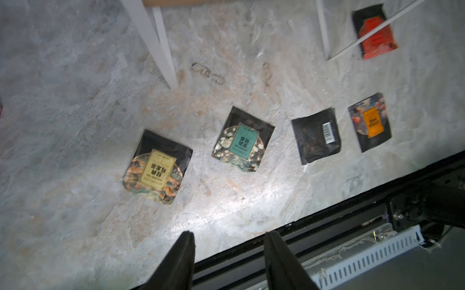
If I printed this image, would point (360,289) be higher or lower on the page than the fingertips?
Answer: lower
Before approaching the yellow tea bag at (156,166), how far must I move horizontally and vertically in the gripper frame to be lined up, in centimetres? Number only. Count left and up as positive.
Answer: (11.1, -4.9)
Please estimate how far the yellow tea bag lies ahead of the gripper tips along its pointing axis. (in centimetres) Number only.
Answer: 14.9
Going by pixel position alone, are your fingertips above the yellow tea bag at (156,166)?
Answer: no
